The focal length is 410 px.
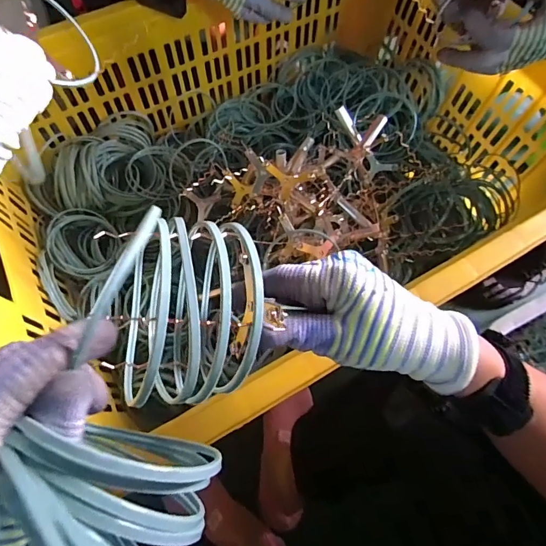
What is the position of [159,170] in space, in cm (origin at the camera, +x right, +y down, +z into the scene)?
(-21.1, -19.3, 72.5)

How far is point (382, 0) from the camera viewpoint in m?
0.701

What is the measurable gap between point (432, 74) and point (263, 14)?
13.65 inches

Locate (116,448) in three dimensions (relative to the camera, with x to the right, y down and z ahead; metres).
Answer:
(-0.078, 0.083, 0.210)

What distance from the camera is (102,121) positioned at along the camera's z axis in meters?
0.684

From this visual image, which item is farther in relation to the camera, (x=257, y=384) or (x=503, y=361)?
(x=257, y=384)

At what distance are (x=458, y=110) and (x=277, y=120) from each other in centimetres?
32.6

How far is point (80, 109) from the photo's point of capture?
64.9cm

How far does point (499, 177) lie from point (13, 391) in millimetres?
732

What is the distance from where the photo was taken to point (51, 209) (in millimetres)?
687

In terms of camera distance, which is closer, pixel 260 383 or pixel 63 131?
pixel 260 383

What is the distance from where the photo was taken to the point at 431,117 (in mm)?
737

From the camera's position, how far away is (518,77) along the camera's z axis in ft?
1.919

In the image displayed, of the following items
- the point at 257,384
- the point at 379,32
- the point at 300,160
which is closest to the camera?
the point at 257,384

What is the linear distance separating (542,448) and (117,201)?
0.629 metres

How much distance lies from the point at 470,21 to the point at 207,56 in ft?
1.414

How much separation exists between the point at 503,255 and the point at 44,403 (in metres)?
0.424

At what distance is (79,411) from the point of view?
7.07 inches

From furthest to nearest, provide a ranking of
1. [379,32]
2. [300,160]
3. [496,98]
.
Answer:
1. [379,32]
2. [496,98]
3. [300,160]

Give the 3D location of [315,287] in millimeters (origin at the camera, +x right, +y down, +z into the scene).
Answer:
(26, 7, 264)

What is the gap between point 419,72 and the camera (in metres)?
0.733

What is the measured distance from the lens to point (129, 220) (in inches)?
28.04
